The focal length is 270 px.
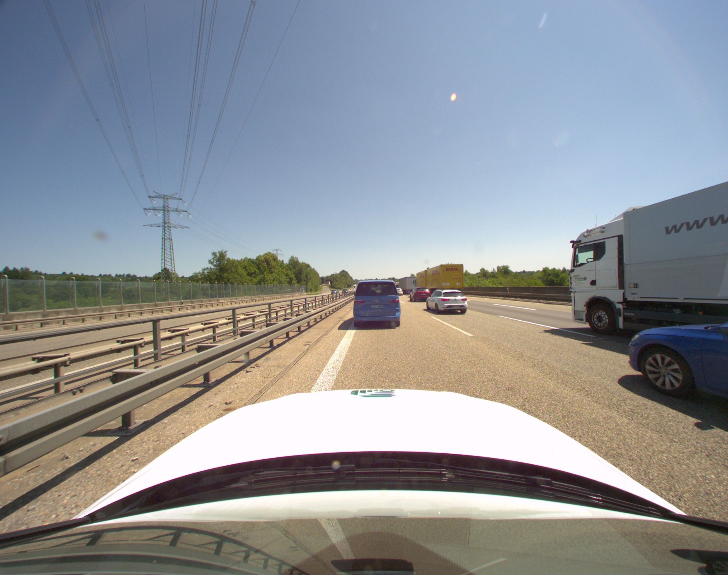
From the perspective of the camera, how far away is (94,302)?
2393cm

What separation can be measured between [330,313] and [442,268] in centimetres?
1785

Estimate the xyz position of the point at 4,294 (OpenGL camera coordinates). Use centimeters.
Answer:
(-2422, -57, -1807)

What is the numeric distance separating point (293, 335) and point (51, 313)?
956 inches

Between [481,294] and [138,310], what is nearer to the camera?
[138,310]

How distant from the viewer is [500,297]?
3299 centimetres

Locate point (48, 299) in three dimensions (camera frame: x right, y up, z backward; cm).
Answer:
(-2377, -99, -2018)

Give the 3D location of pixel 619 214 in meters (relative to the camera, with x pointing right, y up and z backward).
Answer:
(7.70, 2.17, -8.37)

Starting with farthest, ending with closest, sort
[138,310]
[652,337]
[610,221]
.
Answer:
[138,310]
[610,221]
[652,337]

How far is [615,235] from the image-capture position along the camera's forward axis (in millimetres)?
8187

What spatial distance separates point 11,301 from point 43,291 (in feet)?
6.80

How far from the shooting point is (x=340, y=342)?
766 cm

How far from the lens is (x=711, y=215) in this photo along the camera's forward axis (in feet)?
18.8

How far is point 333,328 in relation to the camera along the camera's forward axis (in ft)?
34.6

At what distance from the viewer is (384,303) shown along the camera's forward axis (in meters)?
10.4

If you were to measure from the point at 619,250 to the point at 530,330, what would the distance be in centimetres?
344

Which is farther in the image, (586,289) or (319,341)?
(586,289)

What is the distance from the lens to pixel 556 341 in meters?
7.51

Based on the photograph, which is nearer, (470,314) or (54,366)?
(54,366)

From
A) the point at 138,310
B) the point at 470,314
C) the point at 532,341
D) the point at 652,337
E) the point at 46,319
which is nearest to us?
the point at 652,337

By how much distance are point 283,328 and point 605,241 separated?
32.4 feet

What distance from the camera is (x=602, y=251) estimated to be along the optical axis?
8.61 m

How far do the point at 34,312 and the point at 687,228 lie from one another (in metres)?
33.9
